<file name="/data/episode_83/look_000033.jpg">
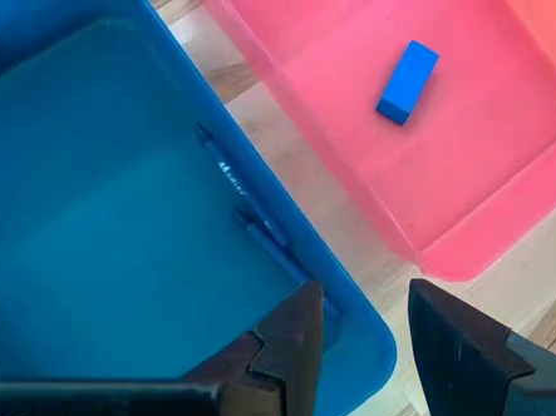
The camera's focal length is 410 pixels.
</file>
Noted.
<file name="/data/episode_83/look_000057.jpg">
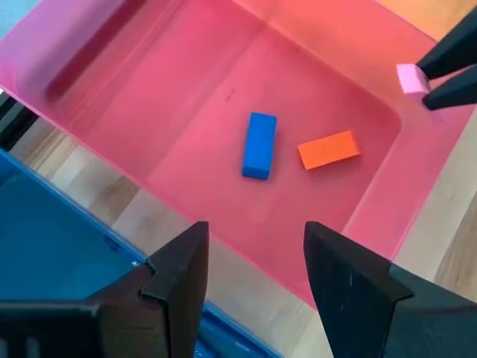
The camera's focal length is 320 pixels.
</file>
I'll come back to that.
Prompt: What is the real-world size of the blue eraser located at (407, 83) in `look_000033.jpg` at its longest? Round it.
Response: A ruler laid along the blue eraser located at (407, 83) in `look_000033.jpg` would read about 5 centimetres.

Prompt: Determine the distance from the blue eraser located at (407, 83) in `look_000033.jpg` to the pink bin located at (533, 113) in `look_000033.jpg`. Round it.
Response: Going straight from the blue eraser located at (407, 83) in `look_000033.jpg` to the pink bin located at (533, 113) in `look_000033.jpg` covers 9 centimetres.

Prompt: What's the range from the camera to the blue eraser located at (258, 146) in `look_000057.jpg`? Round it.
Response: The blue eraser located at (258, 146) in `look_000057.jpg` sits 24 centimetres from the camera.

